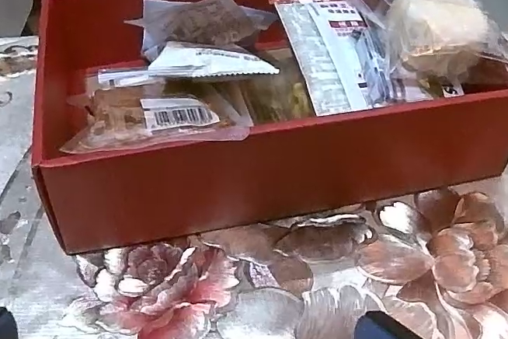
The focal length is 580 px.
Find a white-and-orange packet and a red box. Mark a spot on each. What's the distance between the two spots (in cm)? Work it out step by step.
White-and-orange packet: pixel (211, 62), depth ~ 32.1 cm
Red box: pixel (280, 178), depth ~ 30.2 cm
Offset in the image plane ~ 7.4 cm
Depth offset = 32.1 - 30.2 = 1.9 cm
Distance = sqrt(offset in the image plane**2 + depth offset**2) = sqrt(7.4**2 + 1.9**2) = 7.6 cm
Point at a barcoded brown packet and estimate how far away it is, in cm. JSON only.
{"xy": [157, 117], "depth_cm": 28.8}
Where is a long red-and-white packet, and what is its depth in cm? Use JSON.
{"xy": [325, 54], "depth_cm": 35.0}
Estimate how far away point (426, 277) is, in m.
0.292
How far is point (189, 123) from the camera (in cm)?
28.4
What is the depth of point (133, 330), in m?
0.285
